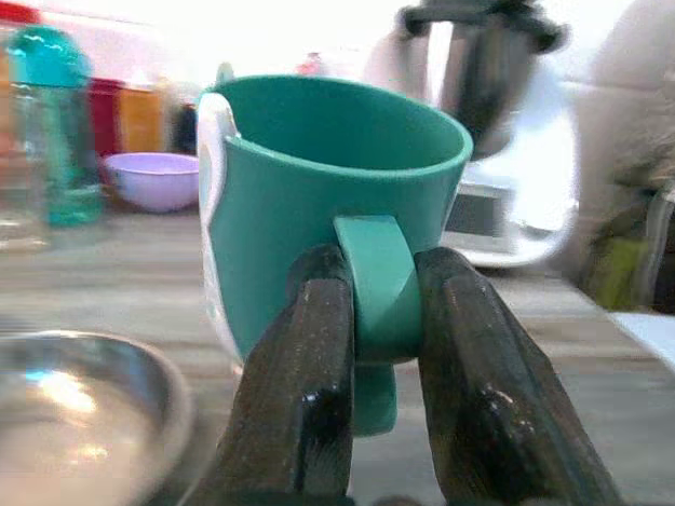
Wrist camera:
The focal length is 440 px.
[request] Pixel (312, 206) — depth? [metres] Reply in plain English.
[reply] Measured from the camera, pixel (312, 206) is 0.102 m away.
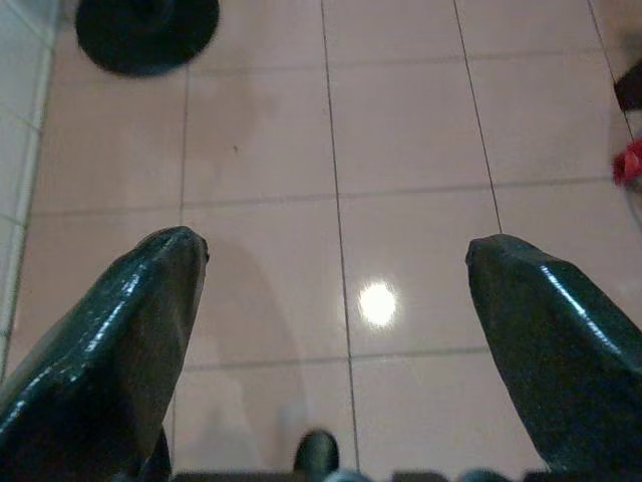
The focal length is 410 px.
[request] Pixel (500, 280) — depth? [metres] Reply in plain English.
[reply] Measured from the camera, pixel (500, 280) is 0.083 m away.
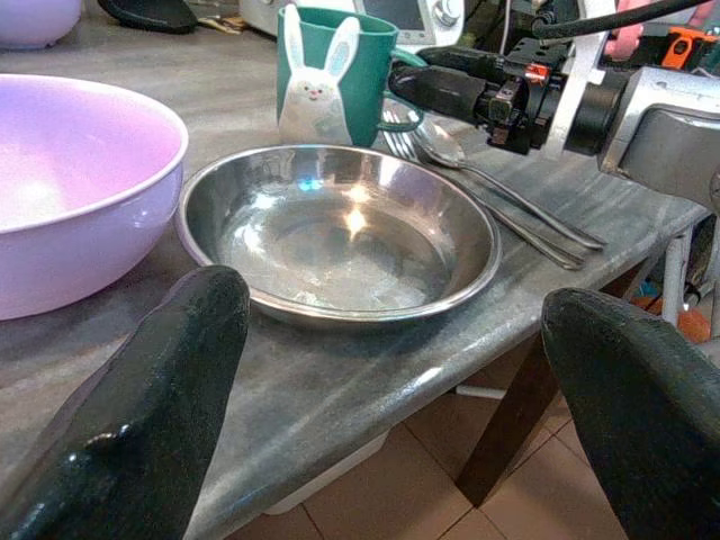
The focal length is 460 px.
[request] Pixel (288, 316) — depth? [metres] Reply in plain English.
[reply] Measured from the camera, pixel (288, 316) is 0.178 m away.
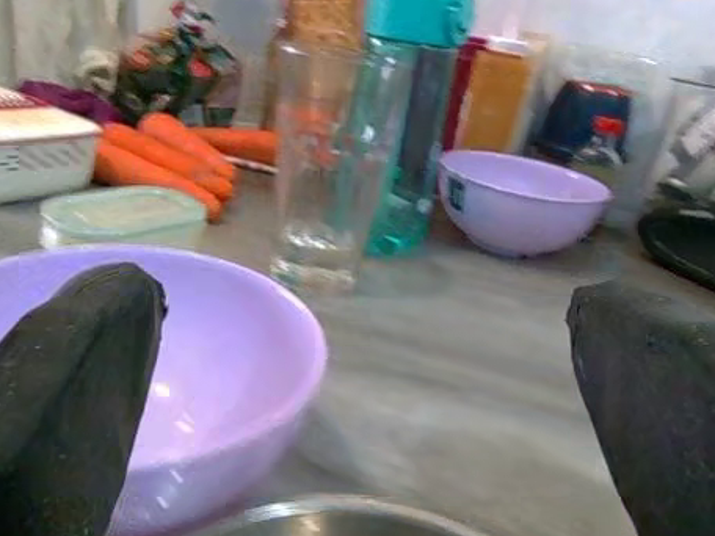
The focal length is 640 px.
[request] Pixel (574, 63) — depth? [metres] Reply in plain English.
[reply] Measured from the camera, pixel (574, 63) is 0.613 m away.
